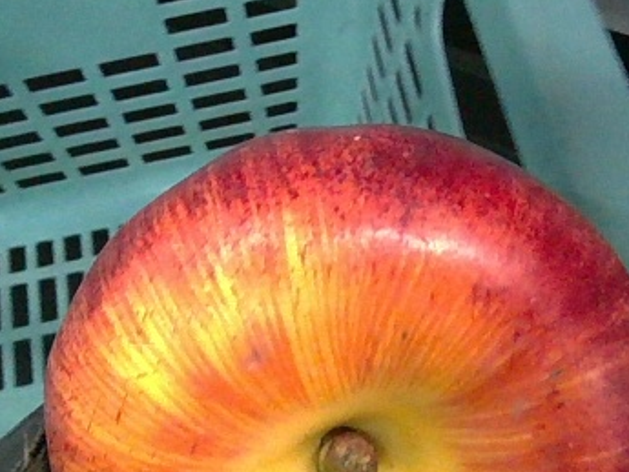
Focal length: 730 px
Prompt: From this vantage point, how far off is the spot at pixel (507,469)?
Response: 7.2 cm

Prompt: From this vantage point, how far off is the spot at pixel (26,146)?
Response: 30.4 cm

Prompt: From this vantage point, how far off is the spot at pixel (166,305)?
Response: 7.0 cm

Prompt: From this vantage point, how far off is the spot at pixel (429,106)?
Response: 21.6 cm

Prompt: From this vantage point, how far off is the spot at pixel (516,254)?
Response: 7.1 cm

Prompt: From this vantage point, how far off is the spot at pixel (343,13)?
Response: 26.5 cm

